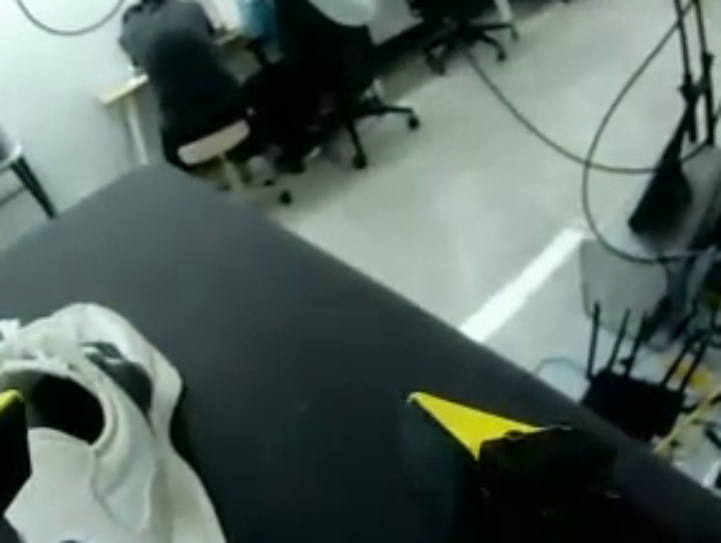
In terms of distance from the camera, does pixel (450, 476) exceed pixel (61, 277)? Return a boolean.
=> False
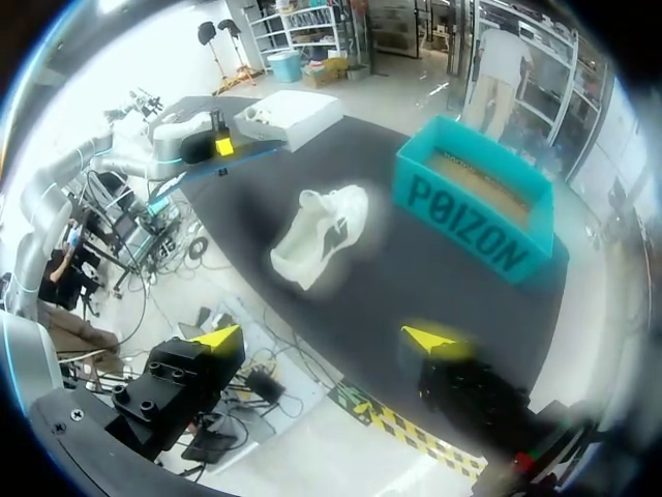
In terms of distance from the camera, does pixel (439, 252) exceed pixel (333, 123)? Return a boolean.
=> False
